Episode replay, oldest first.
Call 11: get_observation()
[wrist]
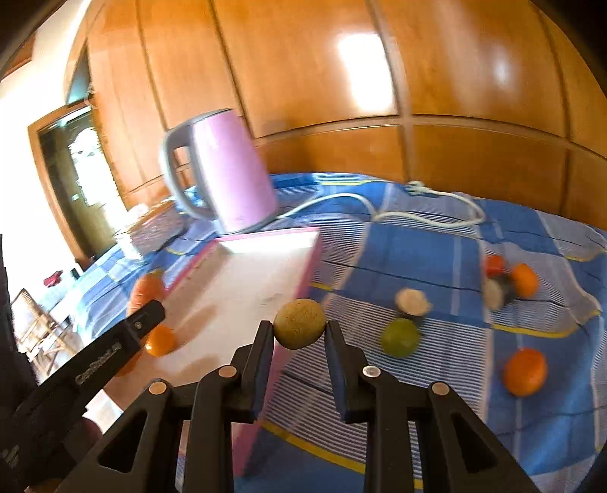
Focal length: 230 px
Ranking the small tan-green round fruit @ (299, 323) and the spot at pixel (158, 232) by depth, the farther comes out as the spot at pixel (158, 232).
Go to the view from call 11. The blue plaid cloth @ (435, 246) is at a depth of 0.267 metres.
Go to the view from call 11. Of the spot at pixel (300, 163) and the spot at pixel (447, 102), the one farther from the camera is the spot at pixel (300, 163).
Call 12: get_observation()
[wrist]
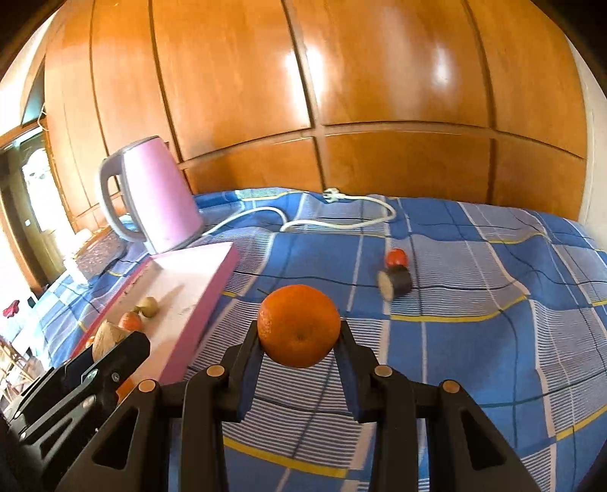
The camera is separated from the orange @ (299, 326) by 0.096 metres.
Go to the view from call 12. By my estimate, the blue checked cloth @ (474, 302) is 0.200 metres from the camera.
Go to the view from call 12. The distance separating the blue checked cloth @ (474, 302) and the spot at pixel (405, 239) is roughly 0.144 metres.
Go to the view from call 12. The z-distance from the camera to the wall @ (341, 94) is 0.365 metres.
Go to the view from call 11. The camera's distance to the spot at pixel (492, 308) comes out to 0.174 metres.
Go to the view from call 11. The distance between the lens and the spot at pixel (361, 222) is 0.330 metres.
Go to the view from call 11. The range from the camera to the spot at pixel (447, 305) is 0.201 metres.
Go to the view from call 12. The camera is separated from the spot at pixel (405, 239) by 0.315 metres.
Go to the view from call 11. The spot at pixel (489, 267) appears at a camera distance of 0.202 metres.
